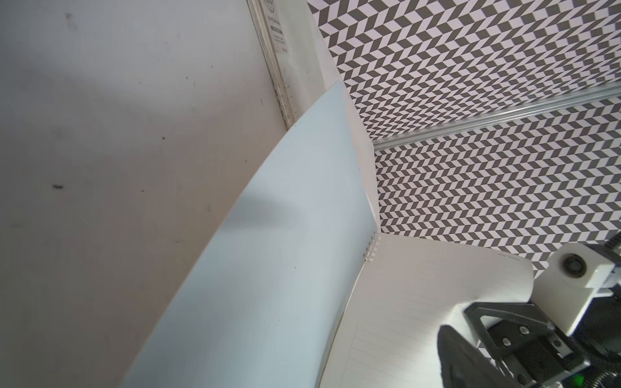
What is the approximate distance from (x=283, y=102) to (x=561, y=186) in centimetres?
91.6

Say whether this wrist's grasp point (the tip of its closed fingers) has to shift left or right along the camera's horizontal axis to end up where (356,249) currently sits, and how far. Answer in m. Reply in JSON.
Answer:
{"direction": "right", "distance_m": 0.040}

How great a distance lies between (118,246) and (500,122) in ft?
3.31

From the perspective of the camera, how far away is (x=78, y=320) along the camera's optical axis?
8.6 cm

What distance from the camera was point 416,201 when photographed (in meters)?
0.85

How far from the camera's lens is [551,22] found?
1.472ft

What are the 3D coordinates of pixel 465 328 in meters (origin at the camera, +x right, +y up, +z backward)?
(0.145, -0.119, -0.222)

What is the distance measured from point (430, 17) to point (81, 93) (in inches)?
21.48

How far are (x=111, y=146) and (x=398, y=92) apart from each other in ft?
2.21

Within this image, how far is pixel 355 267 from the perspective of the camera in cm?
26.1

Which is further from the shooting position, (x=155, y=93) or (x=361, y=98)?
(x=361, y=98)

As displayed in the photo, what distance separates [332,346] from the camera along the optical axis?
22.0cm

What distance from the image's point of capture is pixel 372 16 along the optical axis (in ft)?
1.36

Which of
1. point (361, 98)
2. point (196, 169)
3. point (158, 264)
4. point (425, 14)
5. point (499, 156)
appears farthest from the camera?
point (499, 156)

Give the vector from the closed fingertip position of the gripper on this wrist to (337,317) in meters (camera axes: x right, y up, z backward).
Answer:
(0.014, -0.062, -0.134)

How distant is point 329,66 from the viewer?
43.8 cm

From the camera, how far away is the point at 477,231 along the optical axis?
76.7 centimetres

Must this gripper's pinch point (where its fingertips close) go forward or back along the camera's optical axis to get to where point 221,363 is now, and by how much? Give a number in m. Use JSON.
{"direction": "back", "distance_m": 0.023}

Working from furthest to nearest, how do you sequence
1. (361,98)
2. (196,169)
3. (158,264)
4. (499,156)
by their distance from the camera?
(499,156) > (361,98) > (196,169) > (158,264)

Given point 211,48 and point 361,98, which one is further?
point 361,98

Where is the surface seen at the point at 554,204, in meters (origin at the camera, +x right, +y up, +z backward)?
(0.735, -0.001, -0.691)

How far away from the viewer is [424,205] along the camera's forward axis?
83.9 centimetres

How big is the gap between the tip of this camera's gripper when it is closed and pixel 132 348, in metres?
0.09

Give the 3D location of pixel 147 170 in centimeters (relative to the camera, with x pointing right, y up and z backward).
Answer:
(-9.3, 1.6, -11.5)

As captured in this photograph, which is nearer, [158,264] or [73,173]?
[73,173]

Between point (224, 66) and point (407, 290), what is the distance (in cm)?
26.8

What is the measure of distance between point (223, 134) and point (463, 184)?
2.827 ft
